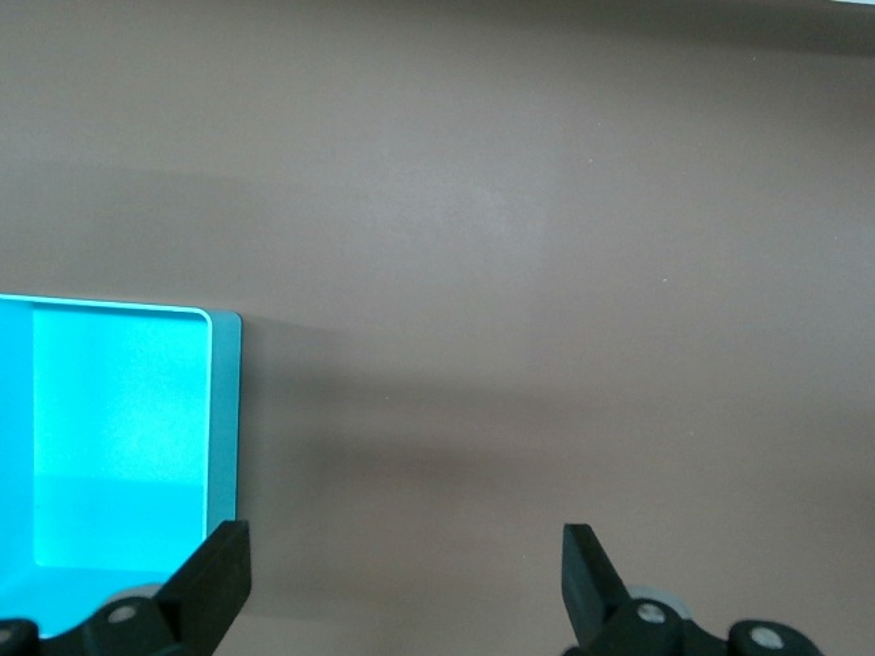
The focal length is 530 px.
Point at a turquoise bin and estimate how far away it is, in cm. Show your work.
Pixel: (119, 392)
Endpoints: (120, 302), (120, 589)
Span in pixels = 589 − 302 = 287 px
Physical span ≈ 30.9 cm
Distance from the camera = focal length × physical span ÷ span in pixels = 530 × 30.9 ÷ 287 = 57.1 cm
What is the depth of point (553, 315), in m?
0.574
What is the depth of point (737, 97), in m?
0.551
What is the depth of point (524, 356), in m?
0.578
